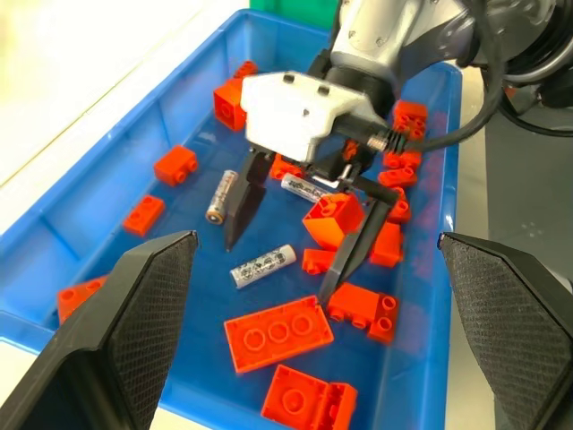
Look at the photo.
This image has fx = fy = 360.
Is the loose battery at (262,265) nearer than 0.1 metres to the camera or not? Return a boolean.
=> false
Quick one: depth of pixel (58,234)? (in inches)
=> 7.9
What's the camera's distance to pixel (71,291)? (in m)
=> 0.210
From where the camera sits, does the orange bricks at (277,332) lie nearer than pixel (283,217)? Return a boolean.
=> true
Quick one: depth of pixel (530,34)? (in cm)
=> 21.2
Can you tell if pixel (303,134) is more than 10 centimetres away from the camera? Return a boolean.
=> true
